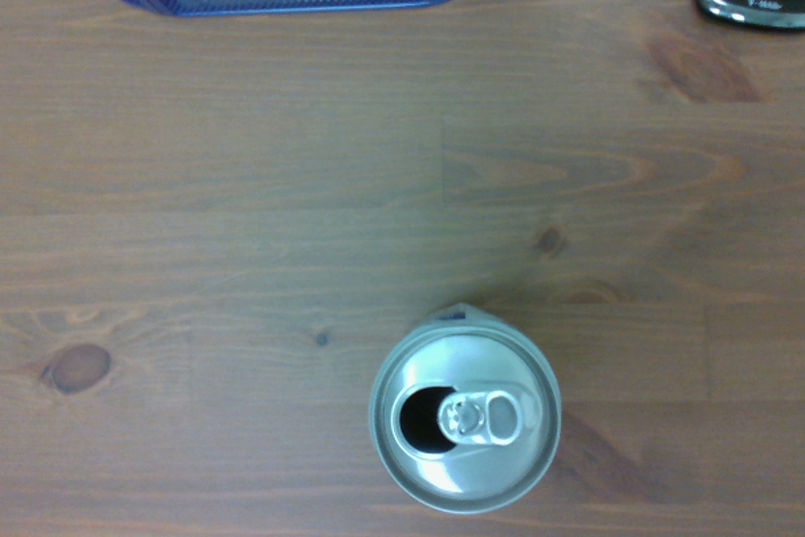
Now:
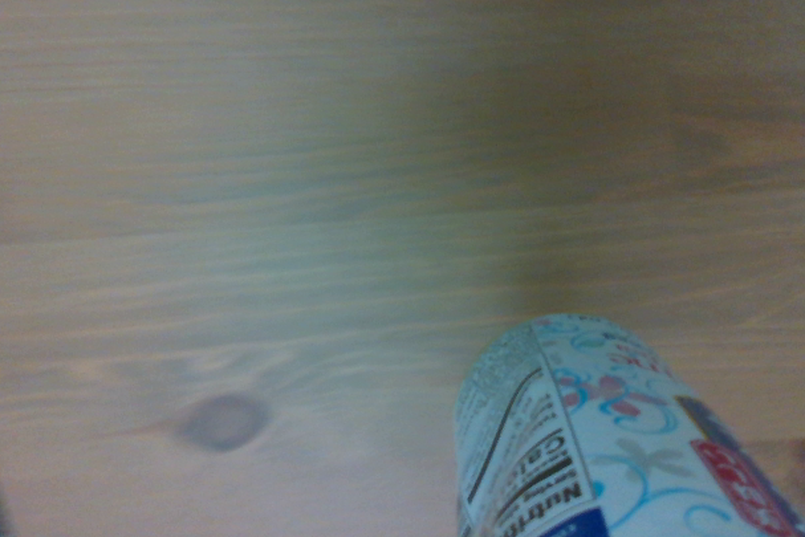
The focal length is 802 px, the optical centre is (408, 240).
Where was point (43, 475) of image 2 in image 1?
out of view
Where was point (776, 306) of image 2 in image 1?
[508, 295]
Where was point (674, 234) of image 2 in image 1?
[432, 234]
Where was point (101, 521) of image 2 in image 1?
out of view
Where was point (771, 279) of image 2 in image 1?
[503, 273]
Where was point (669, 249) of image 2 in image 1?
[429, 246]
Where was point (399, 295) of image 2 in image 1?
[236, 269]
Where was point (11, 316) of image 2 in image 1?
out of view
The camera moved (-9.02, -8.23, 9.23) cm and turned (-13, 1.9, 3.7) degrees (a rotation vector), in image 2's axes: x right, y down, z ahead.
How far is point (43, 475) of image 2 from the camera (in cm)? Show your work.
Match in image 1: out of view, so can't triangulate
Depth ≈ 28.3 cm
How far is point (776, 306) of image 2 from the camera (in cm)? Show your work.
Match in image 1: (508, 295)
Lens distortion: small
With the camera's turn undone = (508, 295) rotated by (13, -1.9, -3.7) degrees = (479, 106)
Shift in x = 479 − 776 = -297 px
Pixels from centre = 479 − 408 = 71 px
Depth = (focal length × move right − pixels from centre × move ahead) / shift = (802 × (-9.02) − 71 × 9.23) / (-297) = (-7234.04 − 655.33) / (-297) = -7889.37 / (-297) = 26.6 cm
